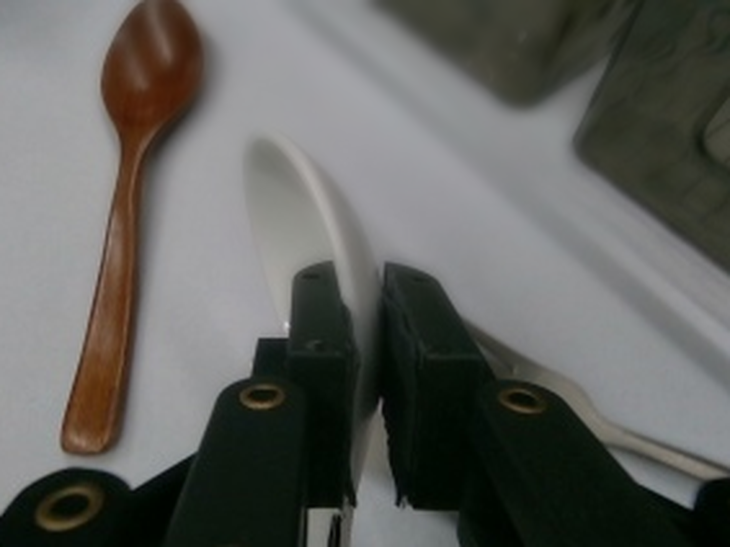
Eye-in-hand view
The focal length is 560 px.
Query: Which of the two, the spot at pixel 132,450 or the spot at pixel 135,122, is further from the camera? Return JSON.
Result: {"result": "spot at pixel 135,122"}
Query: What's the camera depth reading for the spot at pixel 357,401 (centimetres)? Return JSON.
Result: {"result_cm": 8.4}
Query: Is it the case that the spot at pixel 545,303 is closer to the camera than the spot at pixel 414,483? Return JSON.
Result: {"result": false}
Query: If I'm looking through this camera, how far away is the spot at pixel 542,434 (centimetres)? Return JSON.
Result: {"result_cm": 6.3}
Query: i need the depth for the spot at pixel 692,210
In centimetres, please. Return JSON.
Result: {"result_cm": 18.0}
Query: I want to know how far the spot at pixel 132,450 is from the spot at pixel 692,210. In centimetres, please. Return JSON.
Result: {"result_cm": 18.1}
